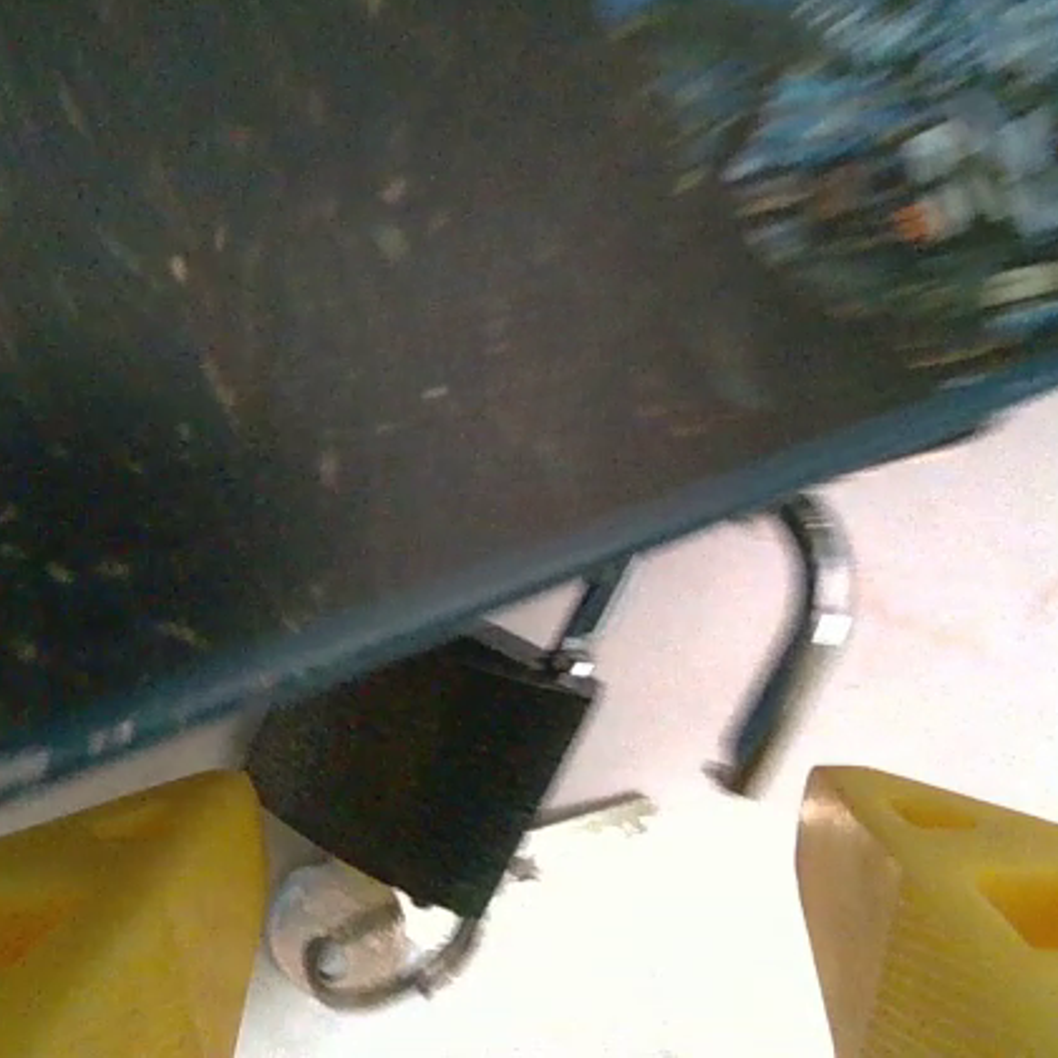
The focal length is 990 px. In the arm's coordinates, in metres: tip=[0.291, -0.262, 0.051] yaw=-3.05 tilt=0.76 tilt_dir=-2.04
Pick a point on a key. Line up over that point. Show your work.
Key: at (588, 812)
Spot straight below the gripper: (473, 800)
Error right in the picture: about 0.026 m
Error up in the picture: about -0.006 m
Picture right, in the arm's axes = (cos(yaw), sin(yaw)) = (cos(-3.05), sin(-3.05)) = (-0.996, -0.091)
Picture up, in the arm's axes = (-sin(yaw), cos(yaw)) = (0.091, -0.996)
Move = error right * picture right + error up * picture up = 0.026 * (-0.996, -0.091) + (-0.006) * (0.091, -0.996) = (-0.026, 0.004) m
Target = tip + move = (0.291, -0.262) + (-0.026, 0.004) = (0.265, -0.258) m
Distance to move = sqrt((-0.026)^2 + 0.004^2) = 0.026 m
Lined up to begin with (within 0.02 m)? 0.026 >= 0.02, so no
